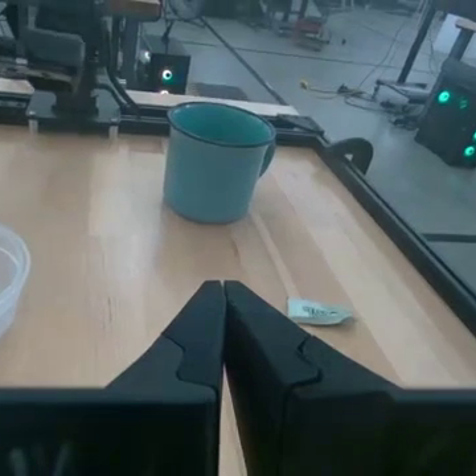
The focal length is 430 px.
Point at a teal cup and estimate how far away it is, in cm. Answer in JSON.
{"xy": [220, 151], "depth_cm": 40.3}
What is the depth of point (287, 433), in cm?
6.4
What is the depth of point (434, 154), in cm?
319.1
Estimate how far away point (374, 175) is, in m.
2.73
